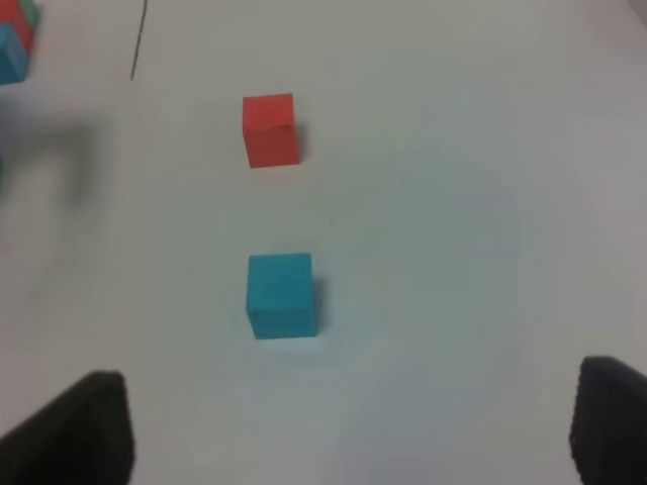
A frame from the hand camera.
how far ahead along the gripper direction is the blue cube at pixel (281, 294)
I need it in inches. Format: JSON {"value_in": 9.0}
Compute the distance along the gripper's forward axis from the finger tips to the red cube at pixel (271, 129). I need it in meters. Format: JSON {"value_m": 0.352}
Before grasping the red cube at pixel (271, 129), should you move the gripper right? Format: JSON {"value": false}
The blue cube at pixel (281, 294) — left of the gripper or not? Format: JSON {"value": true}
